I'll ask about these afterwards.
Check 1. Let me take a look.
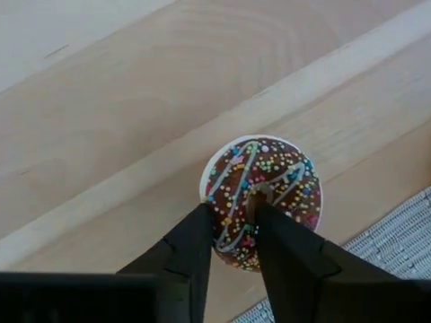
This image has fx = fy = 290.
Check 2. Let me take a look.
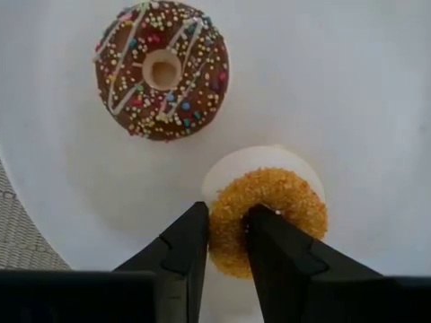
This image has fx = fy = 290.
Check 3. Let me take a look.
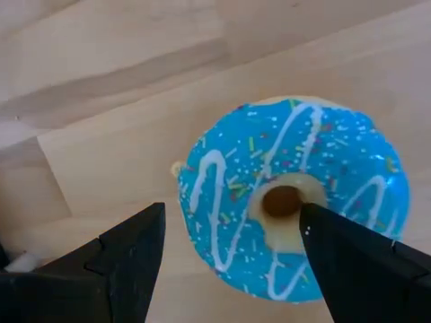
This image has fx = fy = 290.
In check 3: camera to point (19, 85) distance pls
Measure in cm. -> 14.2cm
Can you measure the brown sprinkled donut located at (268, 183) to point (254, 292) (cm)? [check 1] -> 5.0cm
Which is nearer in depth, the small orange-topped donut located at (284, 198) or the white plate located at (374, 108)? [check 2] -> The small orange-topped donut
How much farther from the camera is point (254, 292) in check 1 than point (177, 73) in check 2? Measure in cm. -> 2.1cm
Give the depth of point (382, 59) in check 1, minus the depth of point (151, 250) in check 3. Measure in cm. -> 3.5cm
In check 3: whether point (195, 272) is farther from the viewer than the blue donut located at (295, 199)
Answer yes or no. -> Yes
